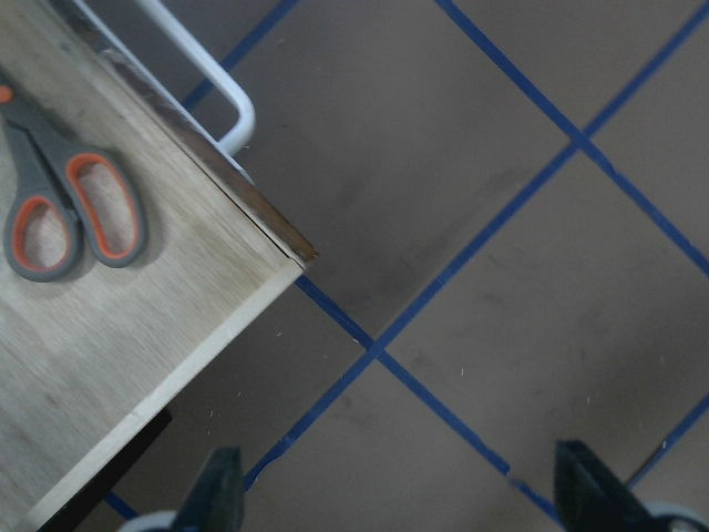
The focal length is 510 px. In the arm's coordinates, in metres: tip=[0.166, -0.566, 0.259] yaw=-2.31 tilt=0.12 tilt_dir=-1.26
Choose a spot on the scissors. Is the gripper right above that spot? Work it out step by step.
Scissors: at (55, 165)
Going straight down, the gripper lands at: (355, 339)
Error right in the image ≈ -0.172 m
Error up in the image ≈ 0.121 m
Image right, in the arm's axes = (cos(yaw), sin(yaw)) = (cos(-2.31), sin(-2.31)) = (-0.674, -0.739)
Image up, in the arm's axes = (-sin(yaw), cos(yaw)) = (0.739, -0.674)
Move = error right × image right + error up × image up = -0.172 × (-0.674, -0.739) + 0.121 × (0.739, -0.674) = (0.205, 0.046) m
Target = tip + move = (0.166, -0.566) + (0.205, 0.046) = (0.371, -0.520) m
Distance to move = √(0.205² + 0.046²) = 0.210 m
Lined up (within 0.02 m)? 0.210 ≥ 0.02, so no
